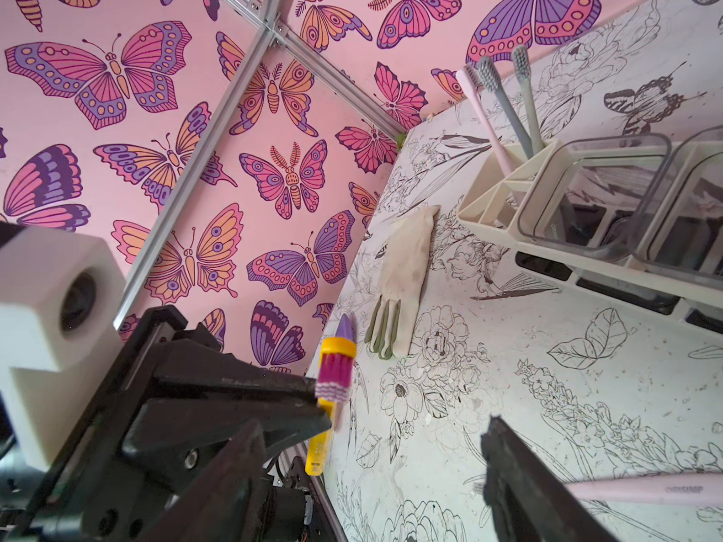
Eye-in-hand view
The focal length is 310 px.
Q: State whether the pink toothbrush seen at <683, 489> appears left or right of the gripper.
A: right
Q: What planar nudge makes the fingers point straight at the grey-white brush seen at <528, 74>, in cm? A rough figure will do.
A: 11 centimeters to the right, then 10 centimeters up
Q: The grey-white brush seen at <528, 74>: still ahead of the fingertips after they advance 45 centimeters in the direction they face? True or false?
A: false
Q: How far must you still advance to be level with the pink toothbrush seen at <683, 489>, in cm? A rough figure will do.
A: 5 centimeters
